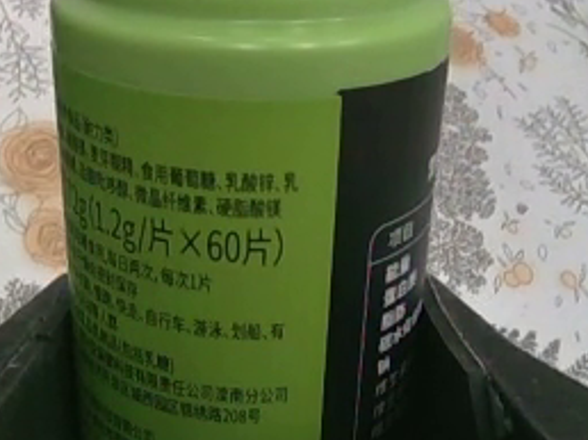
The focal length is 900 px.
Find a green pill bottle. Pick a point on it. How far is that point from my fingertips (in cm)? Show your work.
Where the fingertips would meet: pixel (250, 294), depth: about 14.9 cm
Green pill bottle: pixel (249, 21), depth: about 9.1 cm
Forward = object depth - fingertip depth = 9.1 - 14.9 = -5.8 cm
Right of the fingertips: about 0.0 cm
Down from the fingertips: about -3.5 cm
Distance = sqrt(forward^2 + right^2 + down^2) = sqrt((-5.8)^2 + 0.0^2 + (-3.5)^2) = 6.8 cm
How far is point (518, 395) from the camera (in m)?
0.092
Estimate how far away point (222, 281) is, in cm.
10.0
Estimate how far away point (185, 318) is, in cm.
10.3
